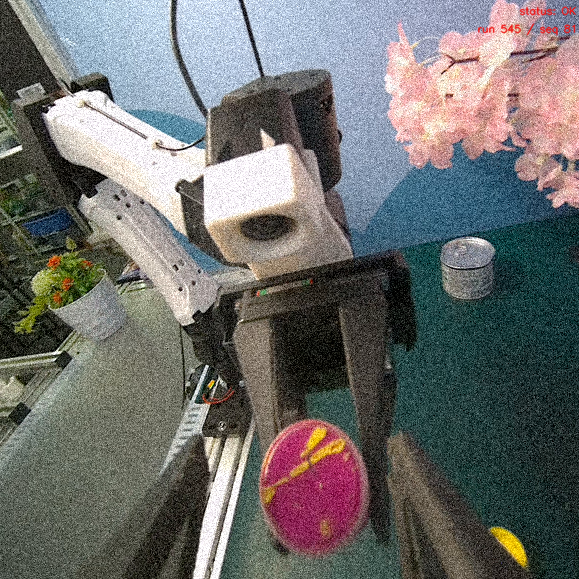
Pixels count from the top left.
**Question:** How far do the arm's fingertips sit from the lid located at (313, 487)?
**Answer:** 0.4 in

